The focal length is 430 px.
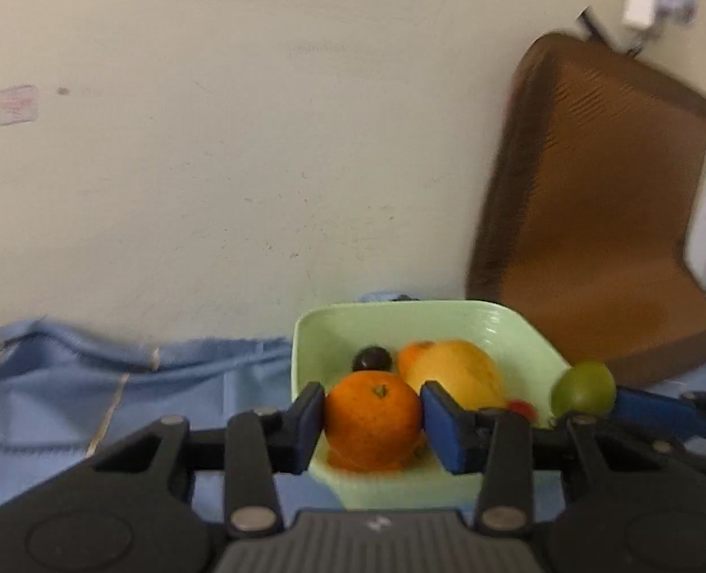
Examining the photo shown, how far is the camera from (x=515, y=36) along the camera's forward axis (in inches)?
10.25

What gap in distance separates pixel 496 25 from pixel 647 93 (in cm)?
16.6

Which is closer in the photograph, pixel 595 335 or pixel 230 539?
pixel 230 539

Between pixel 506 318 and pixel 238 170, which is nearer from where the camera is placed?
pixel 238 170

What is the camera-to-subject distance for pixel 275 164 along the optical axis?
0.874ft

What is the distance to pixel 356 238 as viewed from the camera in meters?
0.312

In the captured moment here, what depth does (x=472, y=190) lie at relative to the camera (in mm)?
317

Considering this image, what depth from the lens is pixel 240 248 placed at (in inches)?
11.35

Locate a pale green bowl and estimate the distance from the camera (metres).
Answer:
(492, 326), 0.314 metres

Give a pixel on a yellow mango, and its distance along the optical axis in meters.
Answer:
(458,371), 0.225 meters

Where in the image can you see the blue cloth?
(82,403)

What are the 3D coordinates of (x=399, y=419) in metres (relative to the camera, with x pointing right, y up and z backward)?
(0.014, -0.042, -0.130)

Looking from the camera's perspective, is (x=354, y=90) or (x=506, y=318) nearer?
(x=354, y=90)

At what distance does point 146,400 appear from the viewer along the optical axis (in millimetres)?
262

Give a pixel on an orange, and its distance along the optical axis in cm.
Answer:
(372,423), 12.8 cm

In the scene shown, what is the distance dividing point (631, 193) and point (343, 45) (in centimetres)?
30.4

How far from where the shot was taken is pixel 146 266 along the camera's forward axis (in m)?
0.271

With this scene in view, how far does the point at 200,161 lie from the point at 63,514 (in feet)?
0.771

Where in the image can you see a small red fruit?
[521,408]

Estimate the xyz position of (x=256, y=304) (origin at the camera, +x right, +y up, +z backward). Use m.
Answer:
(-0.073, -0.014, -0.315)

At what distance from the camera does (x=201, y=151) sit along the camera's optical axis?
24.7cm

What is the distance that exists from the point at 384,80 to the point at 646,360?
1.060 ft

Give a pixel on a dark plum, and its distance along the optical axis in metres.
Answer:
[372, 357], 0.293 metres
